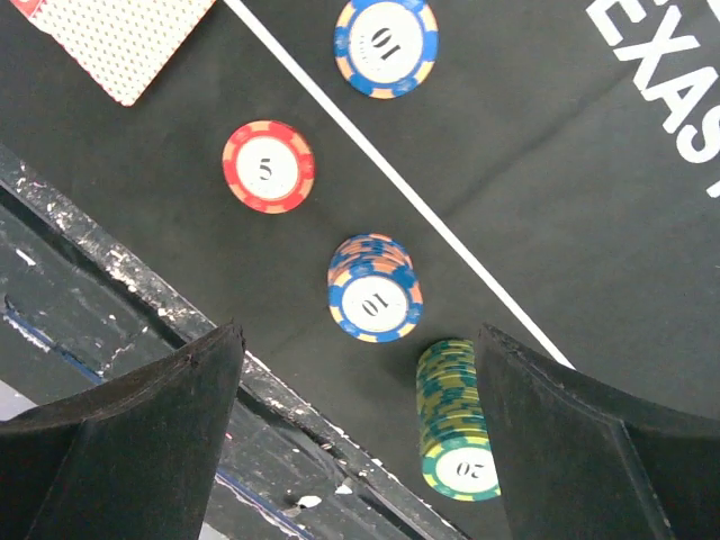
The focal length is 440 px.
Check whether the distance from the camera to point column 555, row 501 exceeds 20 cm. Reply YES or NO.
NO
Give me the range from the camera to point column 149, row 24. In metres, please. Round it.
Around 0.16 m
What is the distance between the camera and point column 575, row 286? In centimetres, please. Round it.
Around 21 cm
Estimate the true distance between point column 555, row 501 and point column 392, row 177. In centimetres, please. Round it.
Around 14 cm
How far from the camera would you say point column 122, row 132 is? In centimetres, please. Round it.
Around 20 cm
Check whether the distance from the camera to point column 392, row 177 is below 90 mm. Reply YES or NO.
NO
